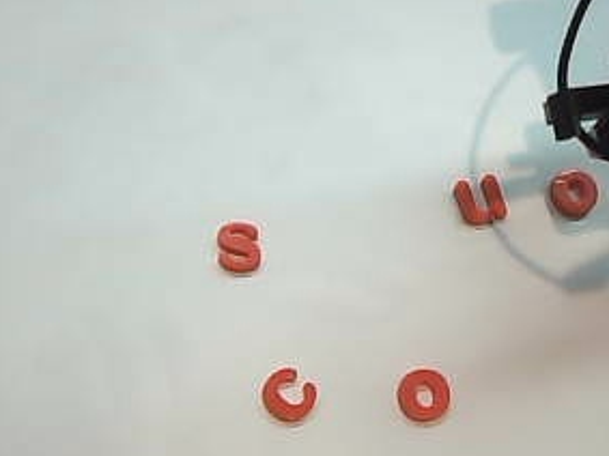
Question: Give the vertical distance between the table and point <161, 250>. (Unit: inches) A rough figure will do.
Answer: 0

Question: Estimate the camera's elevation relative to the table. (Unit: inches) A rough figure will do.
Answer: 17

